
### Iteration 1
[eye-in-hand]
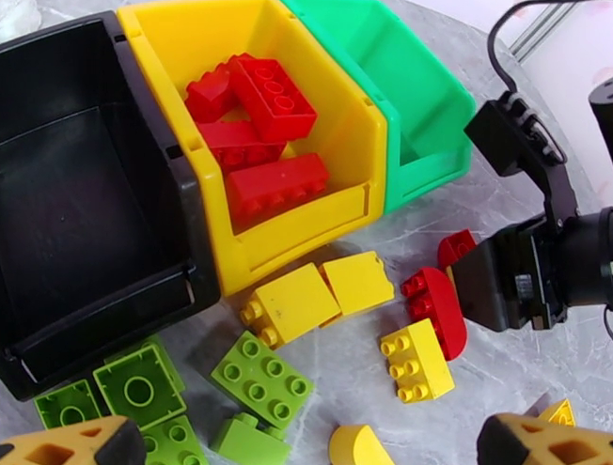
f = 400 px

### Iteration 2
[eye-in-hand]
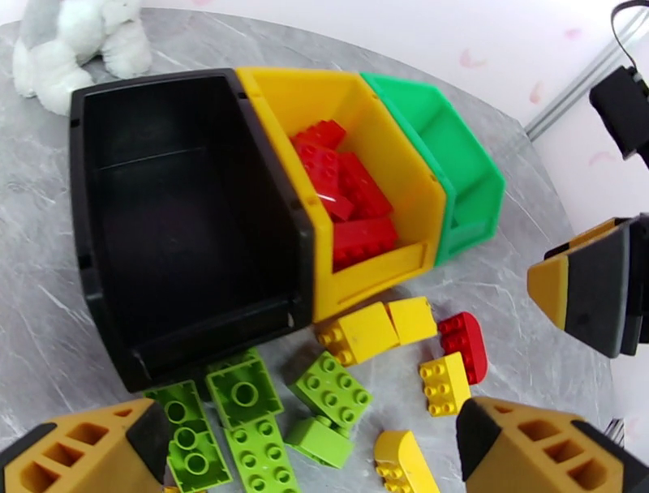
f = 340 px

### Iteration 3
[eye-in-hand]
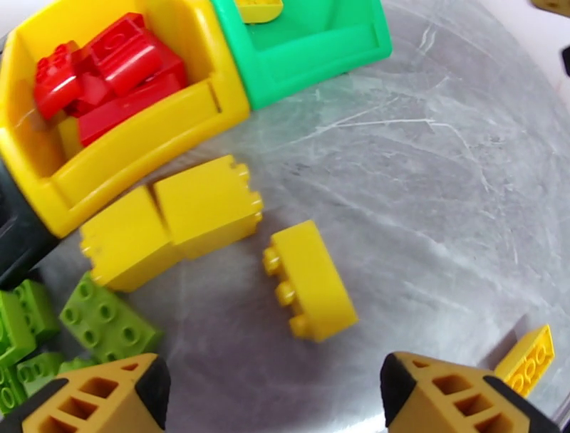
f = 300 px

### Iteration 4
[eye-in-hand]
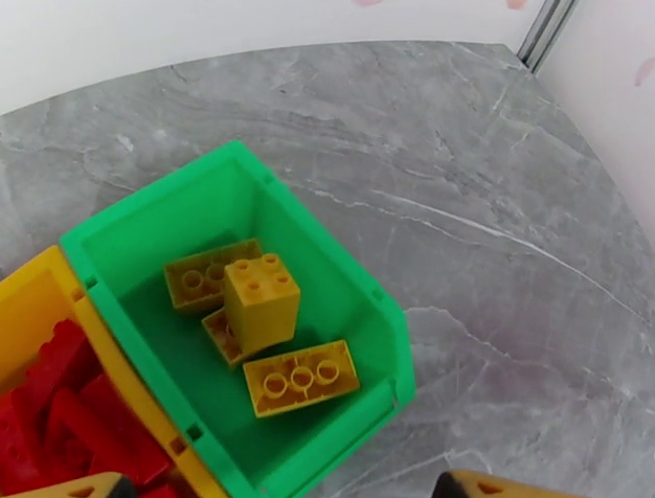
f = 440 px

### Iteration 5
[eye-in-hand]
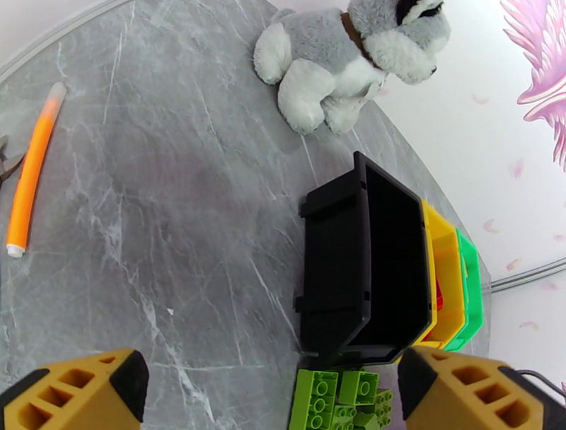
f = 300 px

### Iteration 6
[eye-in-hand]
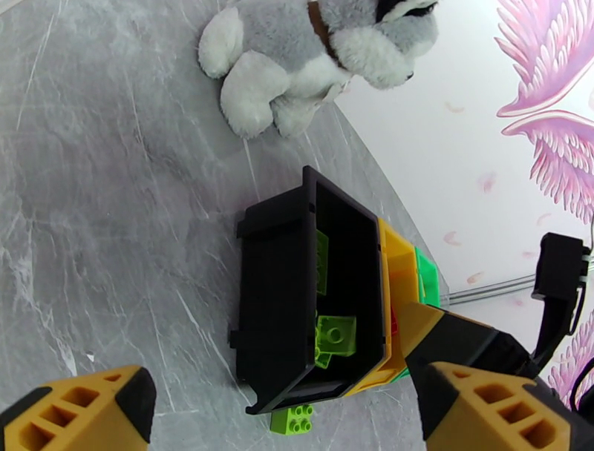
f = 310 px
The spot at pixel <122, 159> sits 19.4 cm from the camera.
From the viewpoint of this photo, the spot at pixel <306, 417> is 24.7 cm away.
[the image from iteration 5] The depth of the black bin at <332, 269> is 23.9 cm.
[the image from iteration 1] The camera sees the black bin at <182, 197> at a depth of 15.9 cm.
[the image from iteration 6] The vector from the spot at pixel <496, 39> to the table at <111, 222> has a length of 54.5 cm.
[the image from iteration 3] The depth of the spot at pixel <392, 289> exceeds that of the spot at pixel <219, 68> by 2.4 cm.
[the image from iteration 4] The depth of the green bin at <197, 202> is 25.4 cm.
